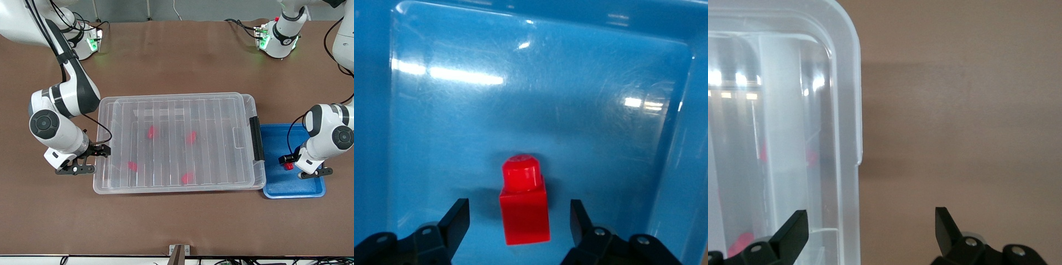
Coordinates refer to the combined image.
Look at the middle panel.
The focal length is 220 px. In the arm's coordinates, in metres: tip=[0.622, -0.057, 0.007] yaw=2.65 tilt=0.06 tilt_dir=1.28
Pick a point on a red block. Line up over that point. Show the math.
Red block: at (524, 210)
Where the gripper would land: (519, 215)
Gap right in the picture ~ 0.005 m
Gap up in the picture ~ 0.015 m
Picture right, in the arm's axes = (cos(yaw), sin(yaw)) = (cos(2.65), sin(2.65)) = (-0.882, 0.472)
Picture up, in the arm's axes = (-sin(yaw), cos(yaw)) = (-0.472, -0.882)
Move = gap right * picture right + gap up * picture up = 0.005 * (-0.882, 0.472) + 0.015 * (-0.472, -0.882) = (-0.011, -0.011) m
Target = tip + move = (0.622, -0.057) + (-0.011, -0.011) = (0.611, -0.068) m
Length of the move = sqrt((-0.011)**2 + (-0.011)**2) = 0.016 m
Lined up before the move (within 0.02 m)? 0.016 < 0.02, so yes
